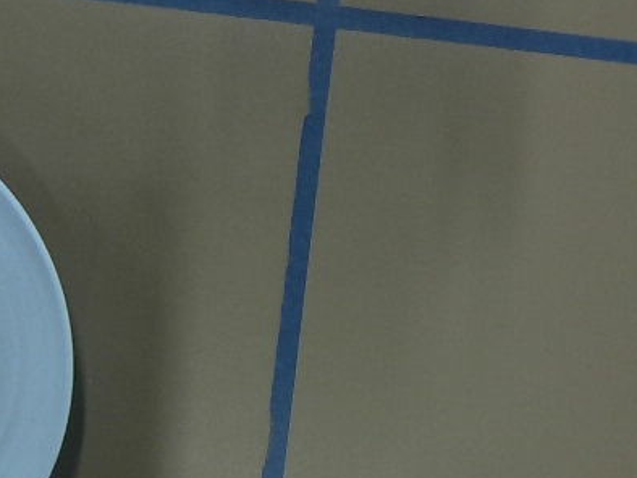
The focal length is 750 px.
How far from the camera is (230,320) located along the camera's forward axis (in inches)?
13.25

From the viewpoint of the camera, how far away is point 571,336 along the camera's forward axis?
0.348 metres

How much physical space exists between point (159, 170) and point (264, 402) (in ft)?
0.380

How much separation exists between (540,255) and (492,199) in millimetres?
34

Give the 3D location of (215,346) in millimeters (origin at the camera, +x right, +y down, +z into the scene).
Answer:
(-47, 49, 336)

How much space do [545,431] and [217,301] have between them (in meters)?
0.163

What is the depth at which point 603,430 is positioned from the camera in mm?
348

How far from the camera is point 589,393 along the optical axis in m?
0.347

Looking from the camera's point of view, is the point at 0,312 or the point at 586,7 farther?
the point at 586,7

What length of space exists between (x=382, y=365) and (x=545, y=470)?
0.090 m

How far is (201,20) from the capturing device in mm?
339

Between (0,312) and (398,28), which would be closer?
(0,312)

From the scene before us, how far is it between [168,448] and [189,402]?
0.023 meters

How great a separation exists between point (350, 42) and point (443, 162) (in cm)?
6.9

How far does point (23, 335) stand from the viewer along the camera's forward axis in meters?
0.321

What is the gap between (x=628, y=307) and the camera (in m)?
0.350

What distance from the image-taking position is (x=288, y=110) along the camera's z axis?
1.117ft

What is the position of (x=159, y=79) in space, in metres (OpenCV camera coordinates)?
(-0.072, -0.071, 0.337)

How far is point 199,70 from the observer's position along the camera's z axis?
338 millimetres

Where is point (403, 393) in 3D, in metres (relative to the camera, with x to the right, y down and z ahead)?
(0.039, 0.071, 0.341)
